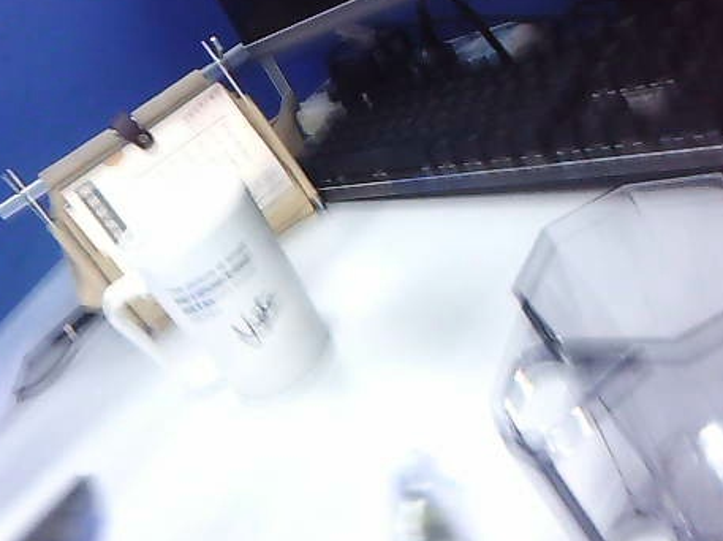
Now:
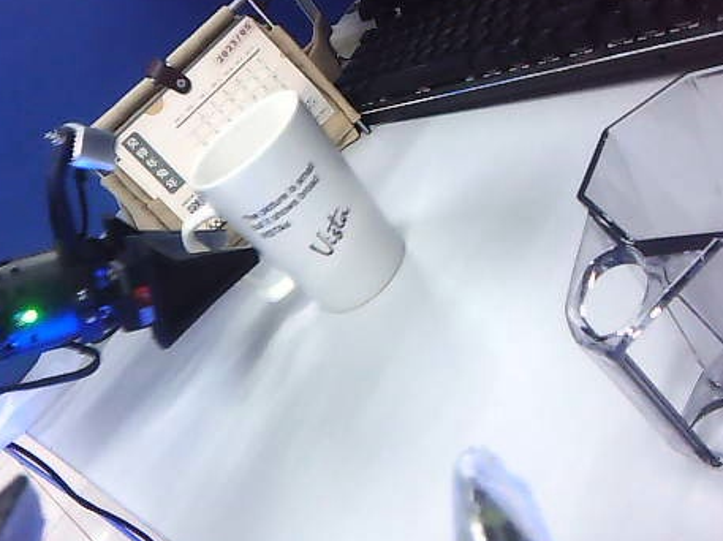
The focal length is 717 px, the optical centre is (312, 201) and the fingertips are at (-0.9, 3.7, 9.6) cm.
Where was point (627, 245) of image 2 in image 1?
[554, 341]
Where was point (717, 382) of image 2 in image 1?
[643, 511]
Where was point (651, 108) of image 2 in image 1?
[588, 213]
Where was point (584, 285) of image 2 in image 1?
[510, 378]
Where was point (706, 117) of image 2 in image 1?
[639, 230]
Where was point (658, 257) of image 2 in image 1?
[583, 356]
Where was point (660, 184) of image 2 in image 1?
[591, 286]
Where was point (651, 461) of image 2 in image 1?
out of view
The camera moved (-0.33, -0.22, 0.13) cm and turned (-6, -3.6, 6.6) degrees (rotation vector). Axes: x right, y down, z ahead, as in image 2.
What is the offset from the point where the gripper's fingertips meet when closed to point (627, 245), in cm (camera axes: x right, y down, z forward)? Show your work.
In image 1: (554, 341)
Lens distortion: small, but the parallax is too slight for a reliable depth
Depth by eye: about 20.3 cm
Right of the camera = (x - centre x) * depth / focal length = (627 - 312) * 20.3 / 717 = 8.9 cm
Down from the camera = (y - centre y) * depth / focal length = (245 - 201) * 20.3 / 717 = 1.2 cm
From the fingertips = (right, down, depth) - fingertips = (8.9, 1.2, 20.3) - (-0.9, 3.7, 9.6) = (9.8, -2.5, 10.7) cm
Would the fingertips close on that exact spot? no
